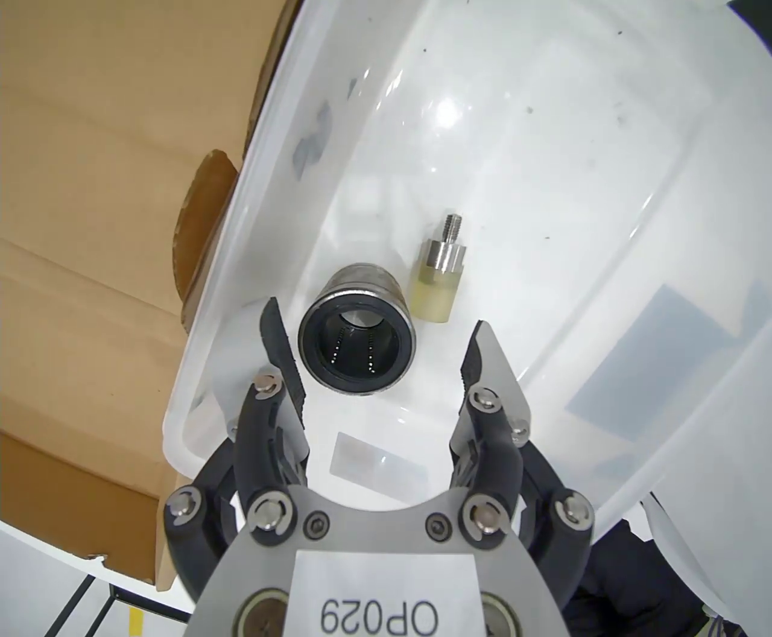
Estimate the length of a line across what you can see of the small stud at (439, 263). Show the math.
Physical span ≈ 6.2 cm
Edges: (423, 320), (454, 214)
Apparent span = √((454 - 423)² + (320 - 214)²) = 110 px
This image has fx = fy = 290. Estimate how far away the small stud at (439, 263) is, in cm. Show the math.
Distance = focal length × physical span / apparent span = 290 × 6.2 / 110 = 16.3 cm
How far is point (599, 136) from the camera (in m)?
0.16
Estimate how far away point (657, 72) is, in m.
0.14
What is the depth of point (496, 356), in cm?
10.2
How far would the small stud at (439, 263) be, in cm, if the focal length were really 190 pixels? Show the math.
Distance = focal length × physical span / apparent span = 190 × 6.2 / 110 = 10.7 cm
